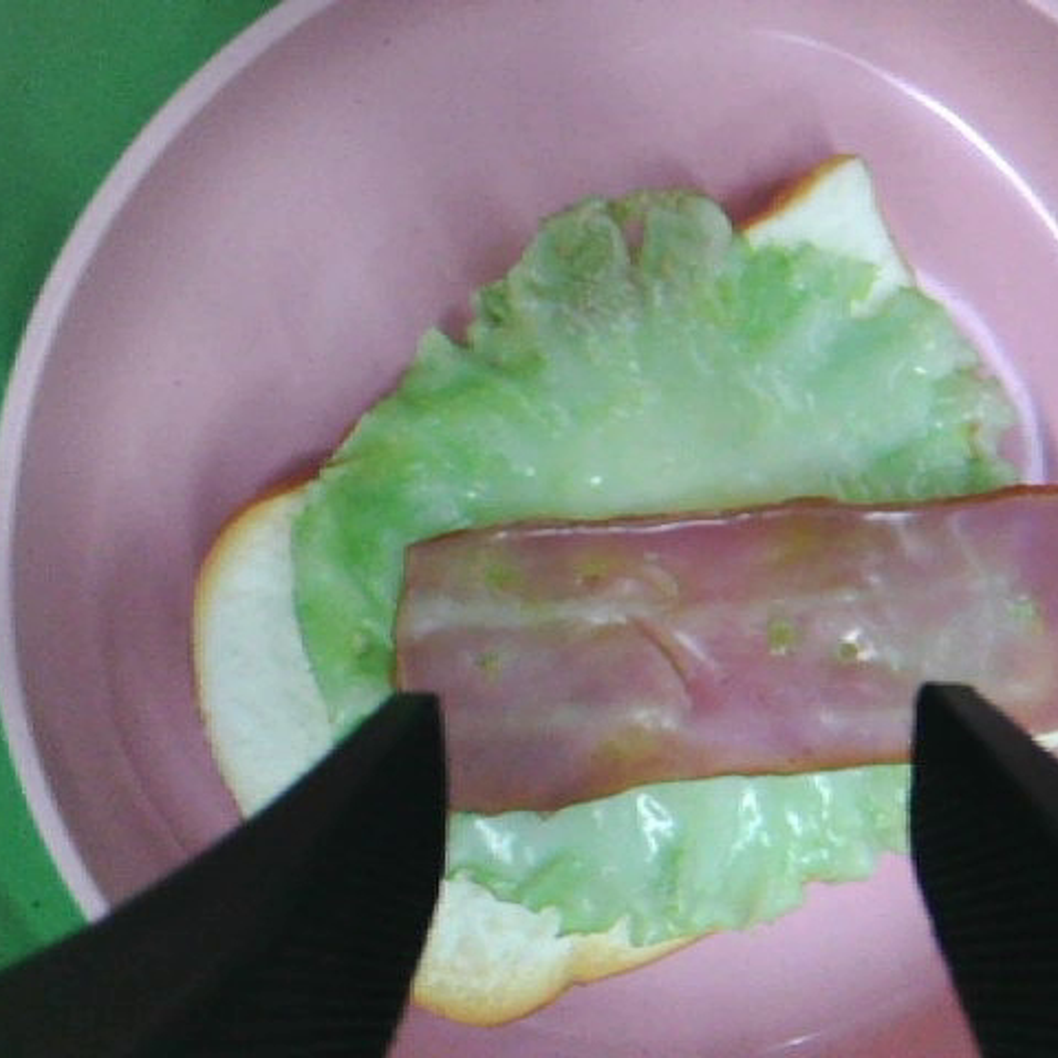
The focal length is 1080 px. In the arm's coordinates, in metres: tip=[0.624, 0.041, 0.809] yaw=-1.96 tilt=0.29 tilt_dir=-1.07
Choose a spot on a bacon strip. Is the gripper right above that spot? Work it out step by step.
Bacon strip: pixel (602, 660)
Going straight down, the gripper lands at: (609, 643)
Offset right in the picture ≈ -0.001 m
Offset up in the picture ≈ -0.003 m
Picture right, in the arm's axes = (cos(yaw), sin(yaw)) = (cos(-1.96), sin(-1.96)) = (-0.379, -0.925)
Picture up, in the arm's axes = (-sin(yaw), cos(yaw)) = (0.925, -0.379)
Move = offset right × picture right + offset up × picture up = -0.001 × (-0.379, -0.925) + (-0.003) × (0.925, -0.379) = (-0.002, 0.002) m
Goal = tip + move = (0.624, 0.041) + (-0.002, 0.002) = (0.622, 0.043) m
Length of the move = √((-0.002)² + 0.002²) = 0.003 m
Lined up (within 0.02 m)? 0.003 < 0.02, so yes
